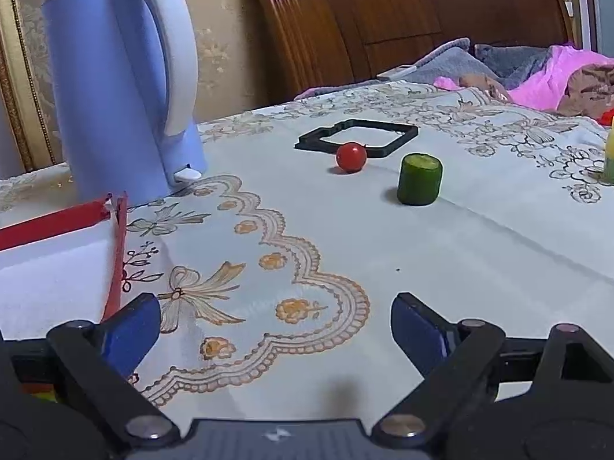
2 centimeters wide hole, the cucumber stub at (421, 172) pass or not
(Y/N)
N
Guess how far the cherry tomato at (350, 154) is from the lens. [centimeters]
38.6 centimeters, roughly.
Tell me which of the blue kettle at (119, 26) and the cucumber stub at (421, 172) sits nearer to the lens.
The cucumber stub, I think.
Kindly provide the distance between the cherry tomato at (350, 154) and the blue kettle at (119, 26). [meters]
approx 0.243 meters
